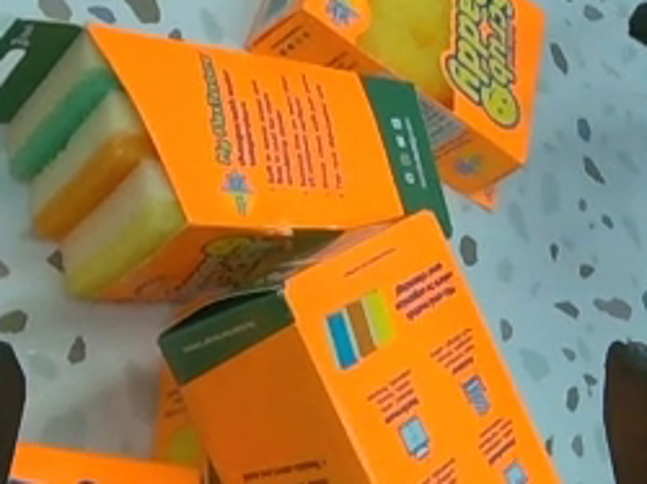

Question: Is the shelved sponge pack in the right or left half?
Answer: left

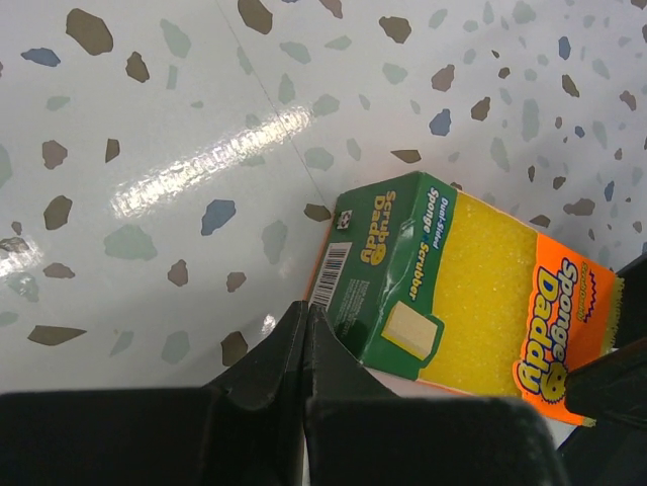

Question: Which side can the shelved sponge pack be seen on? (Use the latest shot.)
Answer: right

